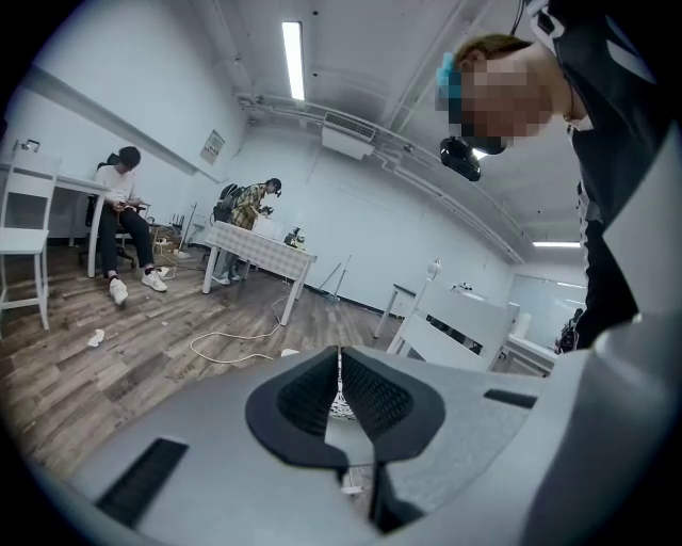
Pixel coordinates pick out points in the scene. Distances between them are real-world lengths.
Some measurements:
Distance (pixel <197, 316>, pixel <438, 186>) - 4.6m
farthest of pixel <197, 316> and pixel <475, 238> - pixel <475, 238>
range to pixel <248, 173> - 2.8m
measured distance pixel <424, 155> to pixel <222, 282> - 4.1m
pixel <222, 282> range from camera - 1.8m
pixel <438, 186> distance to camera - 3.1m
